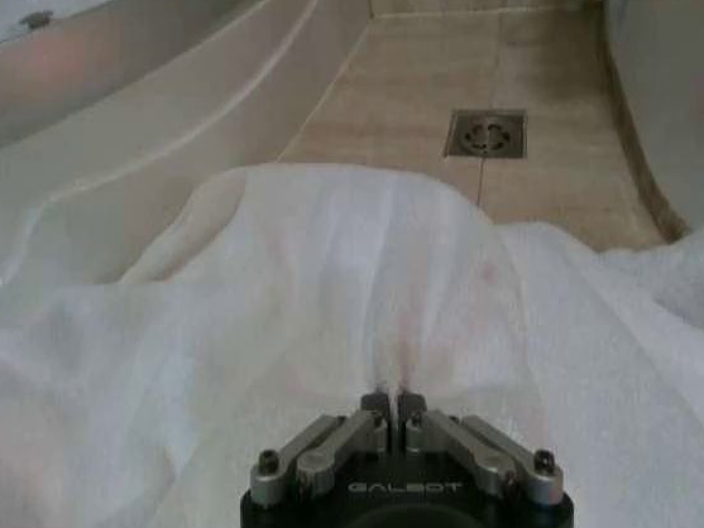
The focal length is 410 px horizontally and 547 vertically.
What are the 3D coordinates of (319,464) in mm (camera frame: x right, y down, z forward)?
(-11, 50, 136)

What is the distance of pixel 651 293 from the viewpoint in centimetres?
28.2

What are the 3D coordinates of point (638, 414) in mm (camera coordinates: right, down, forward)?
(152, 60, 209)

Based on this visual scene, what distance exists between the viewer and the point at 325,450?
145mm

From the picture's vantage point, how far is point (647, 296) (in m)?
0.280

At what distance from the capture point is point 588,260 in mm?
294

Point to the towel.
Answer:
(381, 329)

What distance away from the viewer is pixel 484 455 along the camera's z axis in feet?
0.444

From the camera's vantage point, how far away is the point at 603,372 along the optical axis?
0.227m

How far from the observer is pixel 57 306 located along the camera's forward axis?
39.3 centimetres

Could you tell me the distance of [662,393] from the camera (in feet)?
0.710
